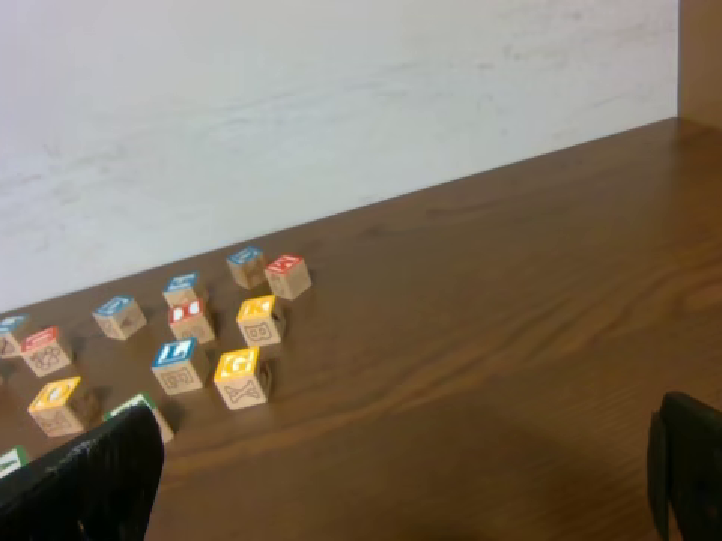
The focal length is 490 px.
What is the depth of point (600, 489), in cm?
25.1
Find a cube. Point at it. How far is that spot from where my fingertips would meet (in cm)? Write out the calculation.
Where the fingertips would meet: at (395, 447), depth ≈ 9.5 cm
Cube: at (242, 376), depth ≈ 34.2 cm
Forward = object depth − fingertip depth = 34.2 − 9.5 = 24.7 cm
Right of the fingertips ≈ -10.8 cm
Down from the fingertips ≈ 4.1 cm
Distance = √(forward² + right² + down²) = √(24.7² + (-10.8)² + 4.1²) = 27.3 cm
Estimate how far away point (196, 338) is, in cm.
39.0
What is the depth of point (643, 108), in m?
0.661
